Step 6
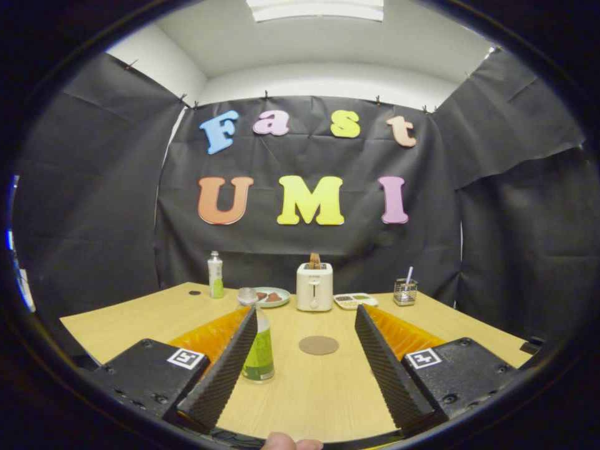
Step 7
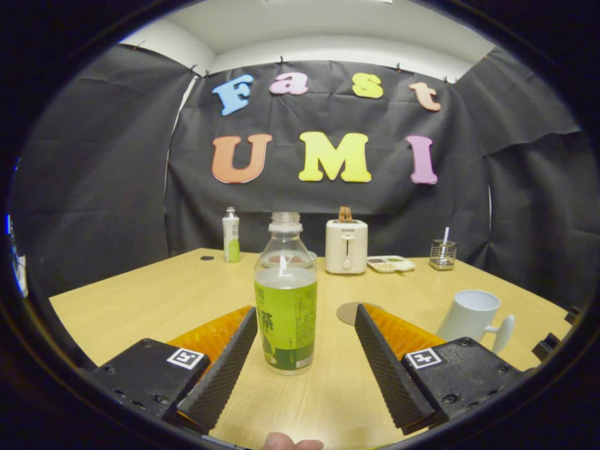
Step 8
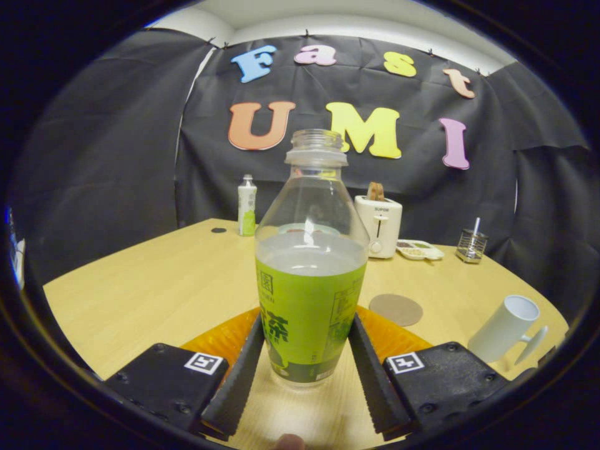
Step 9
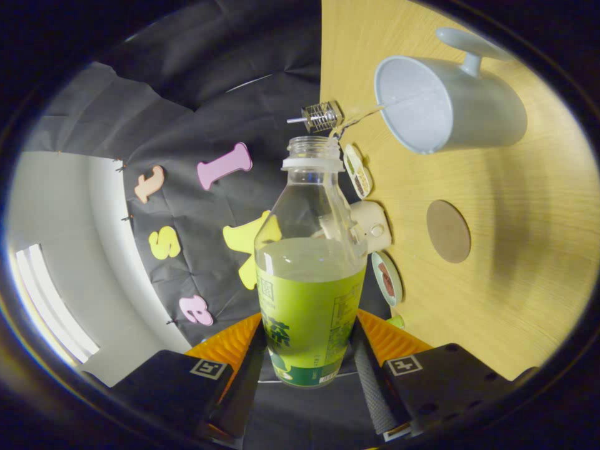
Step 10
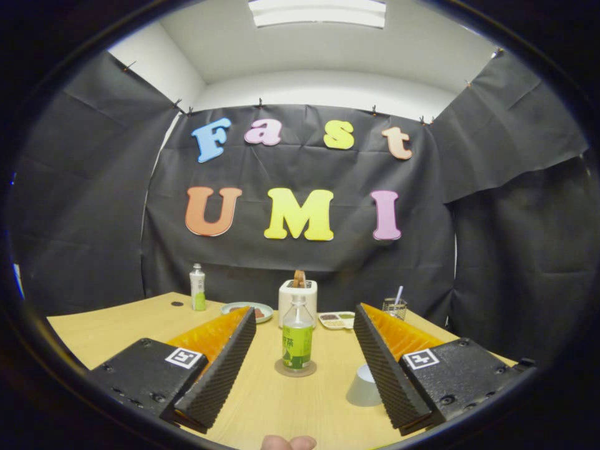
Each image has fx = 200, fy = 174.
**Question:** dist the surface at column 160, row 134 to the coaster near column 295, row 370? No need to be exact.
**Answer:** 1.41 meters

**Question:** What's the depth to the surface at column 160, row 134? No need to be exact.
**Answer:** 0.87 meters

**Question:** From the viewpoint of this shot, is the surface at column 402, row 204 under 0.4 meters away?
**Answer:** no

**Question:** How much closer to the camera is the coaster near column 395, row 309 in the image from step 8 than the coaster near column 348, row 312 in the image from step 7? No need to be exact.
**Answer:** 0.06 meters

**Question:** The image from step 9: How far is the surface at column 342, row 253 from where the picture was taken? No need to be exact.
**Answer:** 0.09 meters

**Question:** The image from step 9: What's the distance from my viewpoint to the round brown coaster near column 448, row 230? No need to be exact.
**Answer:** 0.27 meters

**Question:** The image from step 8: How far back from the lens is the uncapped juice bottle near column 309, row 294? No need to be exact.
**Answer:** 0.09 meters

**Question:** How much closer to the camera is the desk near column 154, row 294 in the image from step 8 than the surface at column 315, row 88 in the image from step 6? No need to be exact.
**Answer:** 0.85 meters

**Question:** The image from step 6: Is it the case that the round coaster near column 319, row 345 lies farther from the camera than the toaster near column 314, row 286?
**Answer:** no

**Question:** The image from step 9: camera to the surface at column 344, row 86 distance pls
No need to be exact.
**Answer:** 0.44 meters

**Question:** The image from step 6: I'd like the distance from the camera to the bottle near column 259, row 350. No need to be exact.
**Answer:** 0.24 meters

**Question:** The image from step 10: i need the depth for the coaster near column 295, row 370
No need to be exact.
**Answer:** 0.32 meters

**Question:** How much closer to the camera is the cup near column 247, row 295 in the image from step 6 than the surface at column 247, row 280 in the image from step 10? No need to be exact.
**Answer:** 0.62 meters

